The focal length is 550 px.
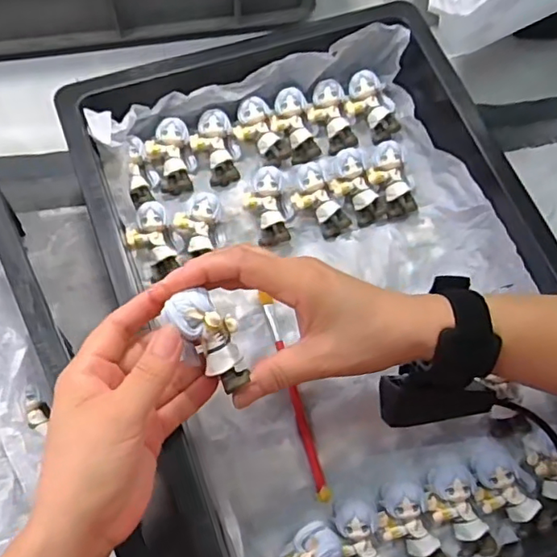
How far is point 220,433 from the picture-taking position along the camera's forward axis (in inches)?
15.02

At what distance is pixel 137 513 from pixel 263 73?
35.8cm

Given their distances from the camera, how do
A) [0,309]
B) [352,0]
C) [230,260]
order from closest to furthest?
[230,260], [0,309], [352,0]

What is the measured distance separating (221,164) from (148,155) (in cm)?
6.0

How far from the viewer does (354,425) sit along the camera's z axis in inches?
15.58

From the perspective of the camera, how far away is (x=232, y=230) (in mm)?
468

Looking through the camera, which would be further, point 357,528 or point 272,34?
point 272,34

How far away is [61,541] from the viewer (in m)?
0.232

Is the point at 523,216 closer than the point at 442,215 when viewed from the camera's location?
Yes

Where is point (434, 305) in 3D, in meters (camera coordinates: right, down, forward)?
(0.090, 0.017, 0.324)

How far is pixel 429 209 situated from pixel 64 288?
31.5cm

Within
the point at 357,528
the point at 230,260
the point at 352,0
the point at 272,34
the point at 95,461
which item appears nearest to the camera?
the point at 95,461

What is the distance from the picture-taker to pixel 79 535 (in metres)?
0.236

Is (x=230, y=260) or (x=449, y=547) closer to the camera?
(x=230, y=260)

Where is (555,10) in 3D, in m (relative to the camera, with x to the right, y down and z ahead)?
(0.239, -0.229, 0.516)

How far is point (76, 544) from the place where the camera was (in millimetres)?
235

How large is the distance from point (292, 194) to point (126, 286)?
0.171 metres

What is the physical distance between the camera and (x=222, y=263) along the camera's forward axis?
292mm

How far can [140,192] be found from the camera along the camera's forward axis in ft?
1.502

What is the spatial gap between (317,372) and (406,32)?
0.322 metres

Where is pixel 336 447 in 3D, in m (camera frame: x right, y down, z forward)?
(0.042, 0.124, 0.392)

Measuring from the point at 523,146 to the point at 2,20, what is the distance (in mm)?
502

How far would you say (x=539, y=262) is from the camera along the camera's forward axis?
40.6cm
